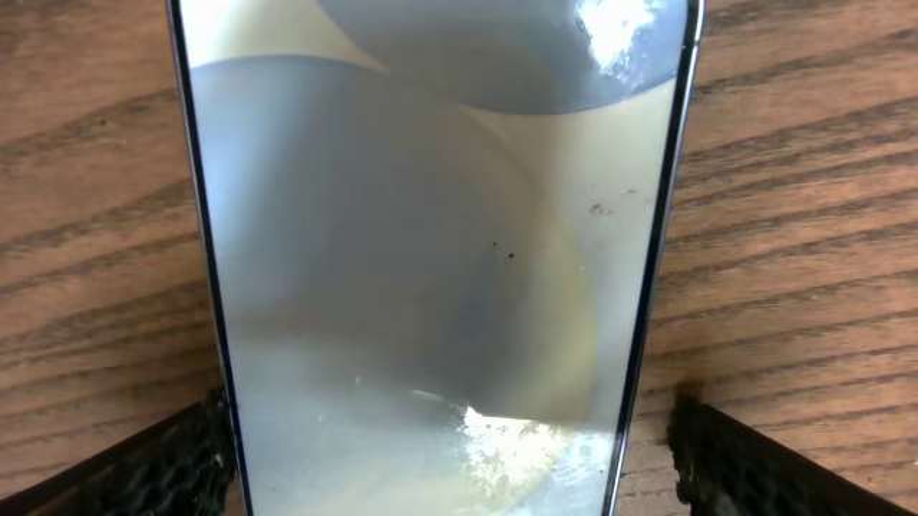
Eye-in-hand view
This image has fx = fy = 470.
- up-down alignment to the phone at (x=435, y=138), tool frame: 2 inches up
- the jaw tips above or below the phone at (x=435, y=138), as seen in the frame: below
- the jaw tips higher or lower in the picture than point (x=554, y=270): lower
